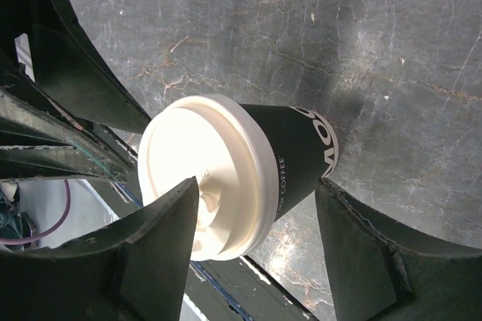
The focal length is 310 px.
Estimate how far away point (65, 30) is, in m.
0.179
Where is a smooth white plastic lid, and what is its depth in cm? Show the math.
Location: (204, 142)
Endpoints: (158, 114), (264, 238)
Apparent span = sqrt((264 - 158)**2 + (238 - 114)**2) = 163 px
Physical span ~ 8.1 cm
Distance = focal length * physical span / apparent span = 310 * 8.1 / 163 = 15.4 cm
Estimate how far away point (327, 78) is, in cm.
22.8
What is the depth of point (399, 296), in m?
0.061
